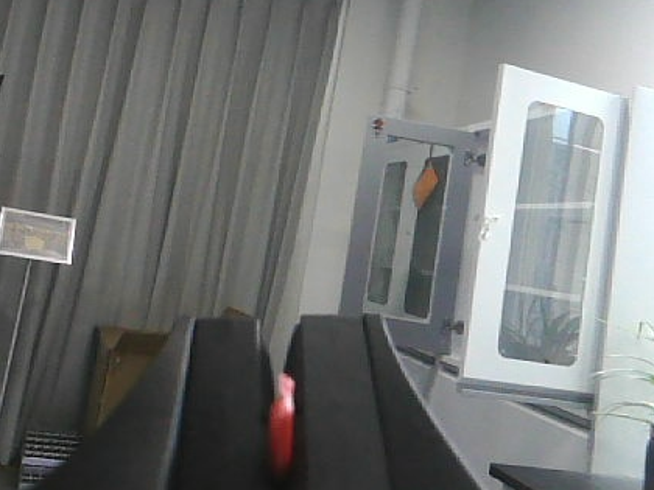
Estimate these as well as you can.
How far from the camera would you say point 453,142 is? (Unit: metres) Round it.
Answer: 2.9 metres
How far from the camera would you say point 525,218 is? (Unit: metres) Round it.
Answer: 2.0 metres
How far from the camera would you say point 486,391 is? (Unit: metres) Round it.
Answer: 1.9 metres
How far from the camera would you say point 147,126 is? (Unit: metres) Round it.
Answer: 3.7 metres
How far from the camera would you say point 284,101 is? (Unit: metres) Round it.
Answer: 3.9 metres
